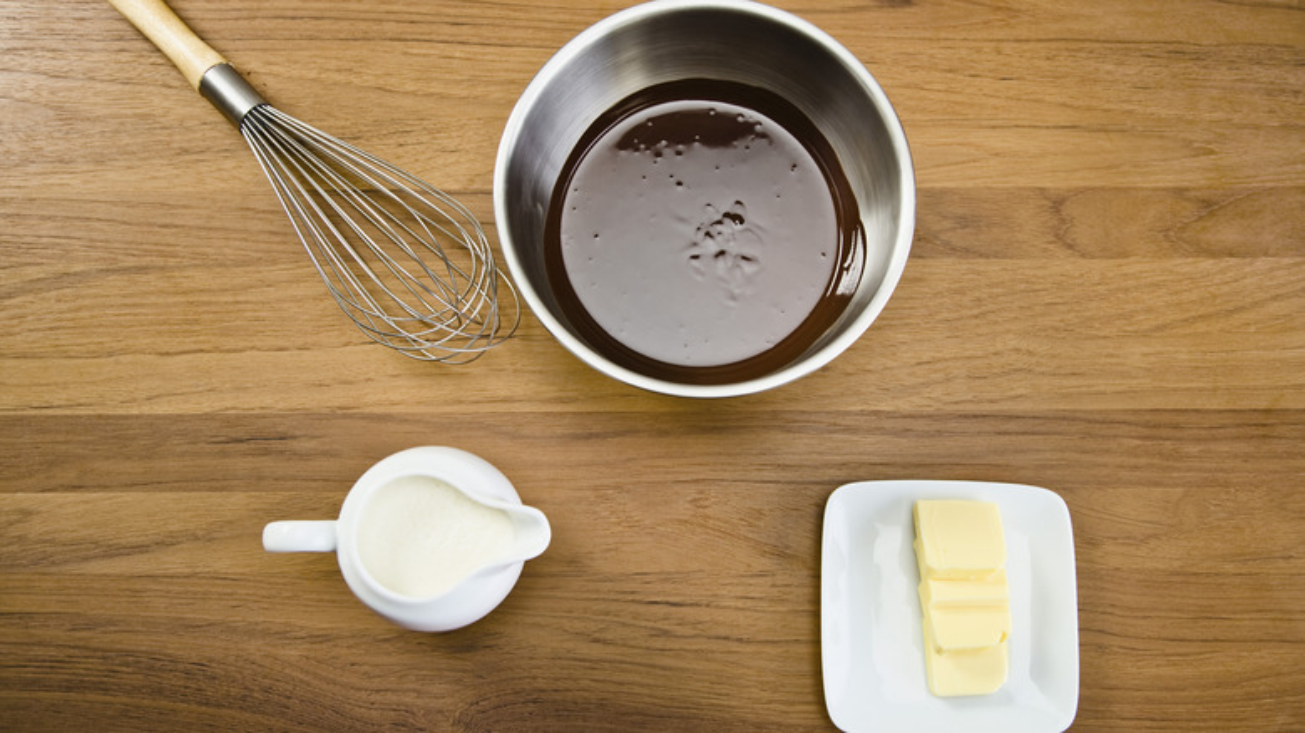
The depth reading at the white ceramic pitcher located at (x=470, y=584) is 39.8 centimetres.
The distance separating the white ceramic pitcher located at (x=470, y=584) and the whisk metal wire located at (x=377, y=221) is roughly 17.6 centimetres.
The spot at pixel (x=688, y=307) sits 43.5 centimetres from the camera.
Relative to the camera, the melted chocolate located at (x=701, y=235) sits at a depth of 43.8 centimetres.
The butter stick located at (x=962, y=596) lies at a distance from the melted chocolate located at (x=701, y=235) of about 19.9 centimetres.
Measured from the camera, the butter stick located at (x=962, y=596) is 43.5 centimetres away.
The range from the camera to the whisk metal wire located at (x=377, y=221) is 45.8 centimetres.
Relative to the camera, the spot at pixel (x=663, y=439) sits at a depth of 45.9 centimetres.
